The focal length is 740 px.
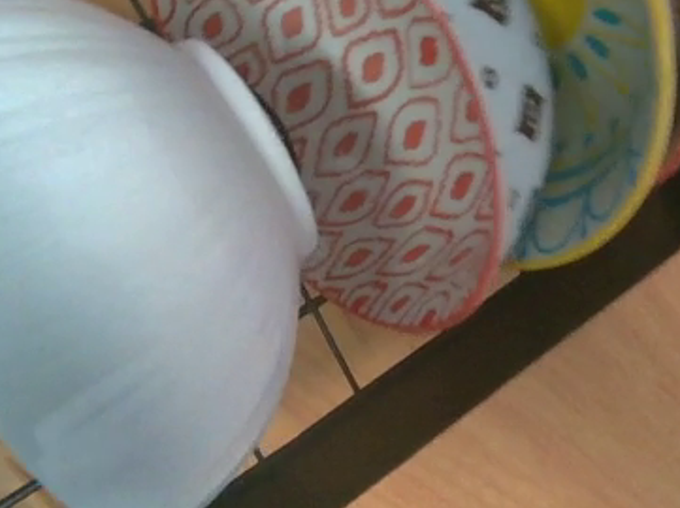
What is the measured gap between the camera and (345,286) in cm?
21.0

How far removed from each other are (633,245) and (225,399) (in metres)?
0.151

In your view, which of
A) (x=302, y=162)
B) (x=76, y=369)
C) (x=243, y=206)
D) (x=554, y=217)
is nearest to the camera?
(x=76, y=369)

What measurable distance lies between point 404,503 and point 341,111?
0.139 metres

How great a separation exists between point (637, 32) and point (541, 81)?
0.056m

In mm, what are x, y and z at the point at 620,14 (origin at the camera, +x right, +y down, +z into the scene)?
(72, -61, 188)

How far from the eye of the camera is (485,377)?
0.646 feet

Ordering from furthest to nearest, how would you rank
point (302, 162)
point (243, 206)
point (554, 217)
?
1. point (302, 162)
2. point (554, 217)
3. point (243, 206)

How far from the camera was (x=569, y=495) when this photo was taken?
28.6 centimetres

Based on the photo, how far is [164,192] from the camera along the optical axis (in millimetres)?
117

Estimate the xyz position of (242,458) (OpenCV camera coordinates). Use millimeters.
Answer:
(-18, 38, 138)

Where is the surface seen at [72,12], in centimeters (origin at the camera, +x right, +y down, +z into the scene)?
(-4.5, -4.0, 12.9)

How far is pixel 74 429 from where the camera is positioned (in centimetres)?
10.8

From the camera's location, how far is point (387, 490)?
0.259 m

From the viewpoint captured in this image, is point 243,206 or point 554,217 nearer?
point 243,206

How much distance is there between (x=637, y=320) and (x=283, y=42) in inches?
7.09

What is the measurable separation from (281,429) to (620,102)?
145 mm

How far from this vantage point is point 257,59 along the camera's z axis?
218 millimetres

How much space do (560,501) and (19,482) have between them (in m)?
0.196

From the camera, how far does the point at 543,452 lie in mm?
281

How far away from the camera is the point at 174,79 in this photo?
0.435 feet

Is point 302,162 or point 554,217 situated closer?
point 554,217

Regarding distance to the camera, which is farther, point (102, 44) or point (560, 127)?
point (560, 127)
